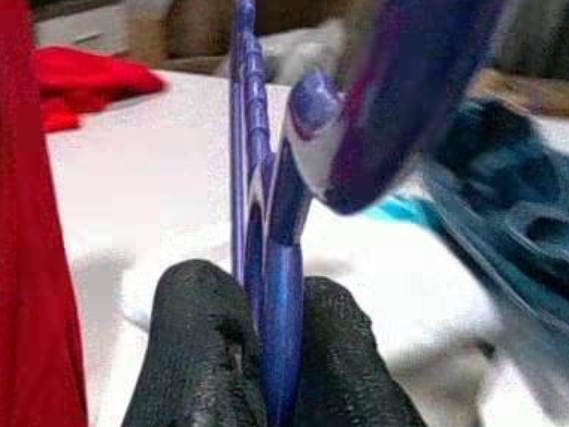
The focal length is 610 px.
<question>Next, the distance between the spot at pixel (369, 250) and the spot at pixel (39, 424).
[a] 6.8 in
[b] 3.6 in</question>
<answer>a</answer>
<question>Can you tell how far the spot at pixel (369, 250) is from the camera?
[a] 11.5 in
[b] 24.5 in
[c] 16.8 in</question>
<answer>a</answer>
<question>Measure the straight-line distance from the spot at pixel (61, 272) to the spot at pixel (242, 409).
[a] 13.9 in
[b] 5.4 in
[c] 8.7 in</question>
<answer>c</answer>
<question>As seen in the photo, which lies farther from the camera: the spot at pixel (3, 236) or the spot at pixel (242, 409)?
[a] the spot at pixel (3, 236)
[b] the spot at pixel (242, 409)</question>
<answer>a</answer>
<question>Camera distance of the spot at pixel (61, 272)?
[a] 10.3 in
[b] 18.1 in
[c] 5.8 in
[d] 3.3 in</question>
<answer>a</answer>
<question>Of the spot at pixel (400, 336) and the spot at pixel (254, 305), which lies nearer to the camera?
[a] the spot at pixel (254, 305)
[b] the spot at pixel (400, 336)</question>
<answer>a</answer>
